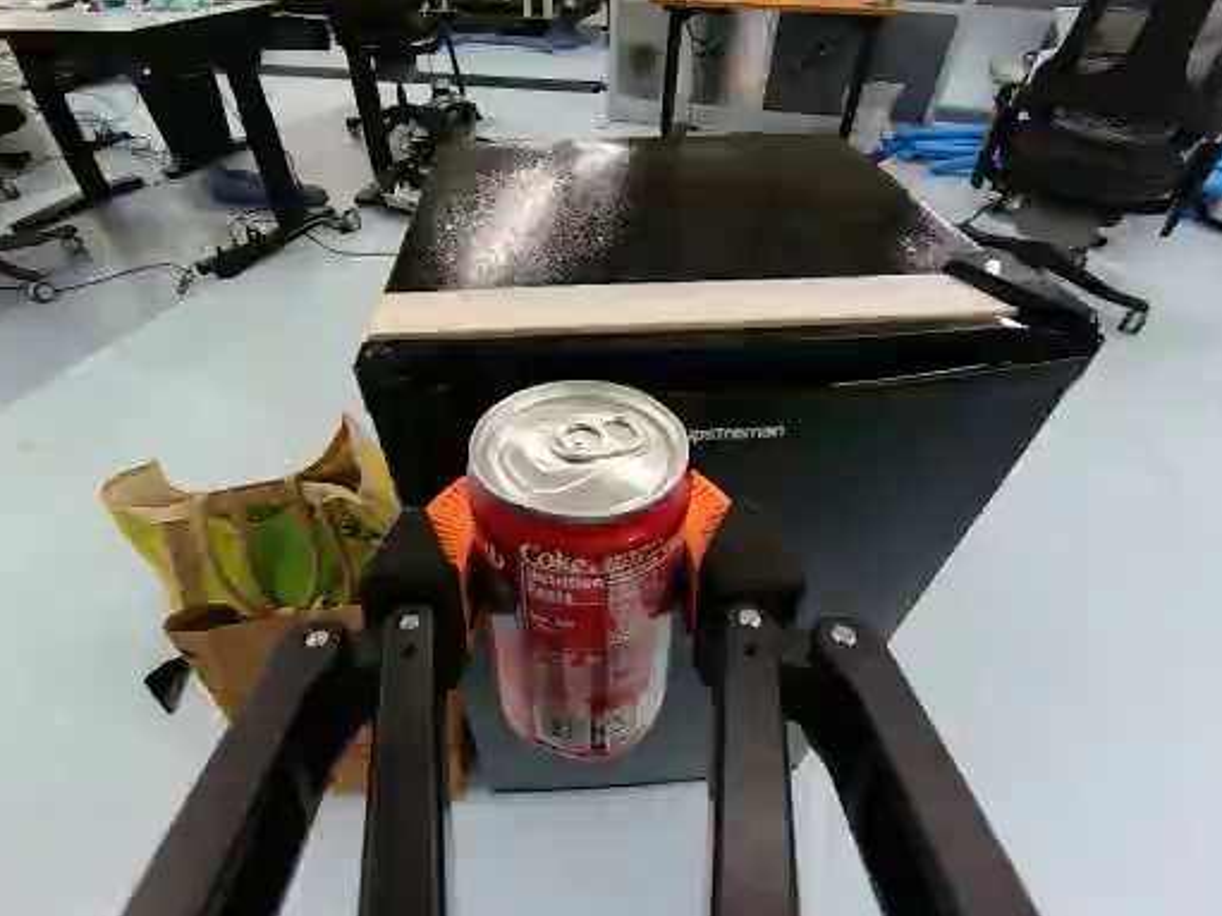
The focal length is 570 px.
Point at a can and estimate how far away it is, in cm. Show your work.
Position in the image: (577, 462)
Opposite edges: (493, 570), (675, 570)
Apparent span = 675 − 493 = 182 px
True span ≈ 4.7 cm
Distance = focal length × true span ÷ apparent span = 570 × 4.7 ÷ 182 = 14.7 cm
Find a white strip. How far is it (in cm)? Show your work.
Position in the image: (778, 302)
Opposite edges: (373, 315), (990, 297)
Apparent span = √((990 − 373)² + (315 − 297)²) = 617 px
True span ≈ 42.1 cm
Distance = focal length × true span ÷ apparent span = 570 × 42.1 ÷ 617 = 38.9 cm
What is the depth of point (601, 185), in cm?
55.6
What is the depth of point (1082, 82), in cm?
147.1
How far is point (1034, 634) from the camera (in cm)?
102.0
